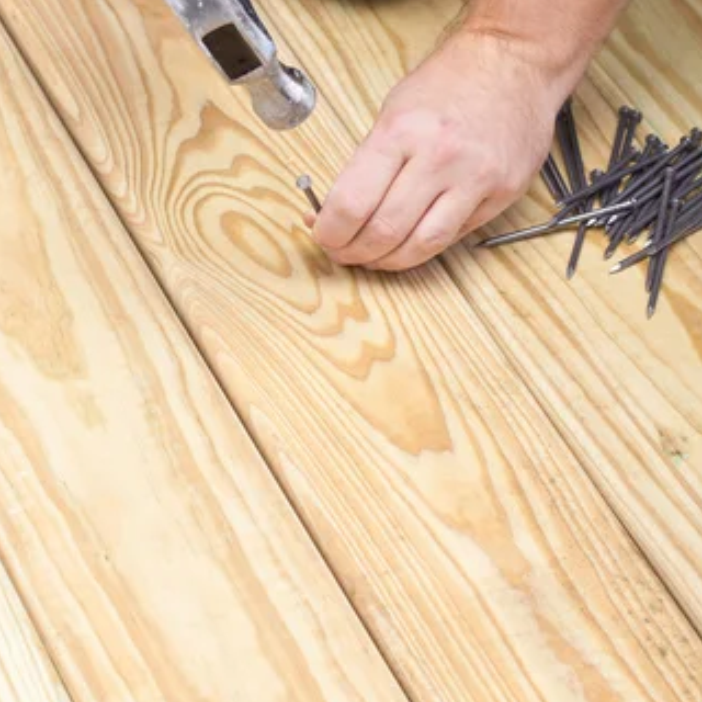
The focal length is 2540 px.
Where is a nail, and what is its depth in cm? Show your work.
Pixel: (553, 227)
Edges: (477, 246), (628, 207)
Size in pixels = √((628 − 477)² + (246 − 207)²) = 156 px
True size ≈ 7.7 cm
Depth = focal length × true size / size in pixels = 2540 × 7.7 / 156 = 125.4 cm
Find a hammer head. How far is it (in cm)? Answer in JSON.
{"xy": [213, 3], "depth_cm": 106.7}
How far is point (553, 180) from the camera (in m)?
1.264
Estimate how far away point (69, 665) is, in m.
1.083
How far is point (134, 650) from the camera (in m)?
1.089
